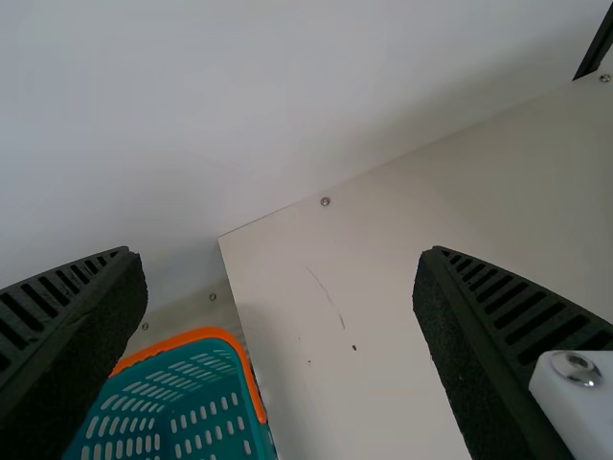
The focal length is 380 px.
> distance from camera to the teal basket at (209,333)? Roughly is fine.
Roughly 18 inches from the viewpoint.
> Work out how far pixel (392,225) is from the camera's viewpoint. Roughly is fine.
Its depth is about 20 inches.
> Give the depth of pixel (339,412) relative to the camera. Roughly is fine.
It's 17 inches away.
